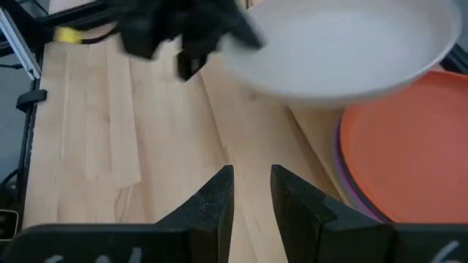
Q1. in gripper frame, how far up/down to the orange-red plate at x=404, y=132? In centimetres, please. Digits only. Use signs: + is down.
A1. 4.0

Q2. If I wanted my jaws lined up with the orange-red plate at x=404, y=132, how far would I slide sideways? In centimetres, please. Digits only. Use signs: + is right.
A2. 19.0

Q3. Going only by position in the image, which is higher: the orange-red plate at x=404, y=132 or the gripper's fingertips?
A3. the orange-red plate at x=404, y=132

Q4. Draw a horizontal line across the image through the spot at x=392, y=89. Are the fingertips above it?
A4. no

